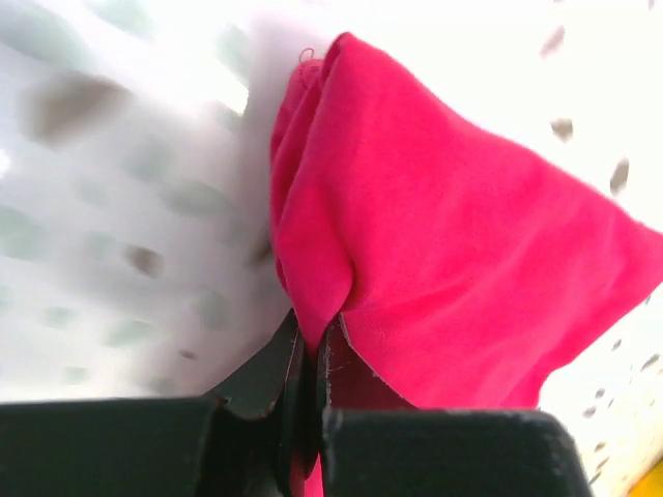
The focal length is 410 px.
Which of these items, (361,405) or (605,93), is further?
(605,93)

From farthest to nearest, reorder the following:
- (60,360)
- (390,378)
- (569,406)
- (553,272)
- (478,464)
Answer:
(569,406) > (553,272) > (390,378) > (60,360) > (478,464)

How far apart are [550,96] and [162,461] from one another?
19.9 centimetres

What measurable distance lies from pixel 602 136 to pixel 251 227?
180mm

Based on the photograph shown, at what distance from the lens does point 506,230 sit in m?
0.168

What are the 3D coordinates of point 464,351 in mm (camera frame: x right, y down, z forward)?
(59, 47, 189)

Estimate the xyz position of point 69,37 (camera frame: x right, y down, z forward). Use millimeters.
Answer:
(-69, -55, 103)

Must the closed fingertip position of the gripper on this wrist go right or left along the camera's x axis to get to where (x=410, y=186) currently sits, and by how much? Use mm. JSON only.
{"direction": "right", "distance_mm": 32}

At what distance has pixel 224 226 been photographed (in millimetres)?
141

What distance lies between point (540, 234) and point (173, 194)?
153 mm

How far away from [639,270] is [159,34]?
0.252 metres

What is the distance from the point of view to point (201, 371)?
16.3cm

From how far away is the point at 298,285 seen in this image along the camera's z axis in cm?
12.0

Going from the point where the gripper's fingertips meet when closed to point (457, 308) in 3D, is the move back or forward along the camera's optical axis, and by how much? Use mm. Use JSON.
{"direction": "forward", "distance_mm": 24}

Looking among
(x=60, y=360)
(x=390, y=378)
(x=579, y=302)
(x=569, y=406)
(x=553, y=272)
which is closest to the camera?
(x=60, y=360)

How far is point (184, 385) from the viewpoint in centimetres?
16.2

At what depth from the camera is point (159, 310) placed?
144 millimetres

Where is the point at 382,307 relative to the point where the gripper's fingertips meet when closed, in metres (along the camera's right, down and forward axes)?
(0.025, -0.004, 0.002)

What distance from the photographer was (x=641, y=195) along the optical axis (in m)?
0.235

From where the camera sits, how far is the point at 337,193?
119 mm

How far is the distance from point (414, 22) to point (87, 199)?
0.398 ft

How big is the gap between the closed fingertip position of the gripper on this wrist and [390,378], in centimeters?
4.7

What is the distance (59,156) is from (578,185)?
0.660ft

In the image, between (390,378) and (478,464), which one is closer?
(478,464)

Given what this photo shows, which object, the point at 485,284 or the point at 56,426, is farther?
the point at 485,284

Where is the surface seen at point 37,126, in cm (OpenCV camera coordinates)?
(-8.2, -3.4, 10.8)

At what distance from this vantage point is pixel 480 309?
0.181m
